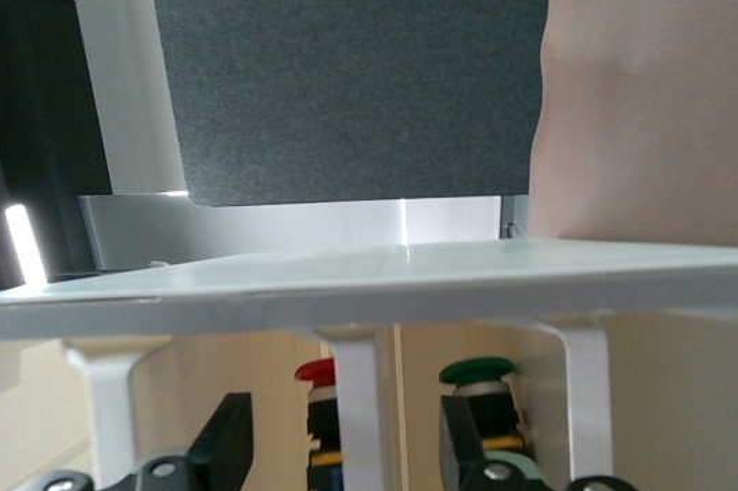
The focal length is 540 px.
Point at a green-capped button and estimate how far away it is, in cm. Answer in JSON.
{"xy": [475, 369], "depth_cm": 26.2}
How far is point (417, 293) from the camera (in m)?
0.143
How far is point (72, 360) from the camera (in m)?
0.153
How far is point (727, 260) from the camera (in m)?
0.151
